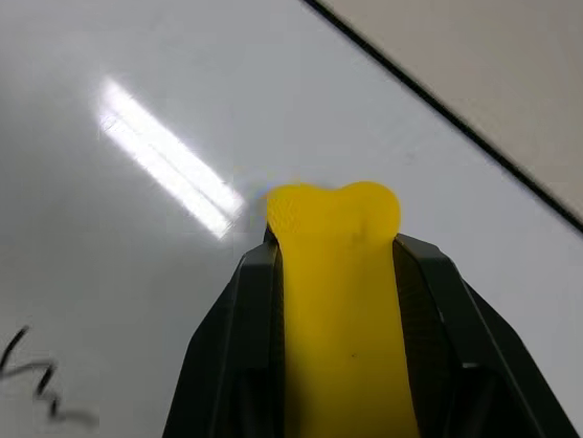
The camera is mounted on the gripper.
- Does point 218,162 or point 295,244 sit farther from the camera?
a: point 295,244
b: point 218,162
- b
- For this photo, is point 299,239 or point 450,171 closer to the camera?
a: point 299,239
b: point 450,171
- a
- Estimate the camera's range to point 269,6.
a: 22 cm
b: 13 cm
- b
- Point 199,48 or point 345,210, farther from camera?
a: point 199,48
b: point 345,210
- a
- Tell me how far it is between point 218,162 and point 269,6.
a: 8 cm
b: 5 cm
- b
